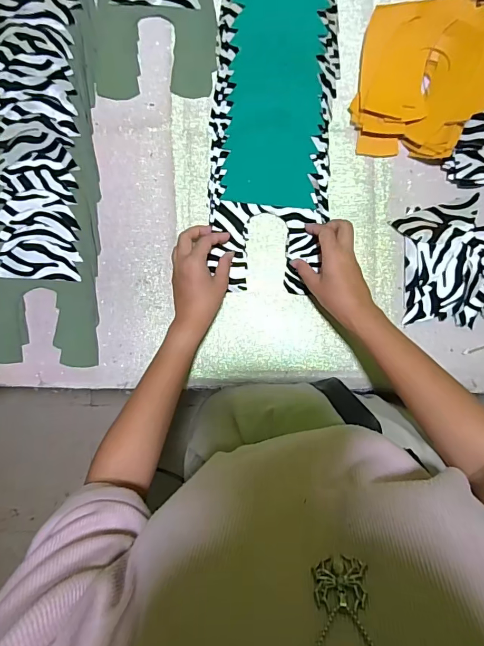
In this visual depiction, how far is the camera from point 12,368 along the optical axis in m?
0.554

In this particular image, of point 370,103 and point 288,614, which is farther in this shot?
point 370,103

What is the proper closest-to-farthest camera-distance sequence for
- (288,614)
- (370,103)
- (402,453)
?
1. (288,614)
2. (402,453)
3. (370,103)

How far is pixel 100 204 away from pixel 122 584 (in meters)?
0.452

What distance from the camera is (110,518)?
316 mm

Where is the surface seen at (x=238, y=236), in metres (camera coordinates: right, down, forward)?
(-0.004, -0.113, 0.536)

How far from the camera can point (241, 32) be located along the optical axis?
520 mm

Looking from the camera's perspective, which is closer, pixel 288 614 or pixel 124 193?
pixel 288 614

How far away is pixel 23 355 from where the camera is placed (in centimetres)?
55.2

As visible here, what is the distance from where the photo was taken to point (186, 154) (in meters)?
0.540

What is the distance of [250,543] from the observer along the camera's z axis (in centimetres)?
23.6

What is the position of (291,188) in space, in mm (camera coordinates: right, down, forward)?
(63, -172, 527)

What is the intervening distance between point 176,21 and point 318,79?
198 millimetres

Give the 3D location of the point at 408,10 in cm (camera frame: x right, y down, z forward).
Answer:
(19.9, -37.3, 49.1)

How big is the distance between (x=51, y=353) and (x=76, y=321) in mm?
54

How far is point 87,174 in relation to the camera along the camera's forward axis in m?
0.538

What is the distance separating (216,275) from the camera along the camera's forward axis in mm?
502

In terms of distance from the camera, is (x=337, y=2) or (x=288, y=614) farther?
(x=337, y=2)

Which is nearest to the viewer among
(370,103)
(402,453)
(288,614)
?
(288,614)

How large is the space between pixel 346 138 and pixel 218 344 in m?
0.315

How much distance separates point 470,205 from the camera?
0.527m

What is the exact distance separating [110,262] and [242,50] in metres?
0.318

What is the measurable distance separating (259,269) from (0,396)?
1.124 m
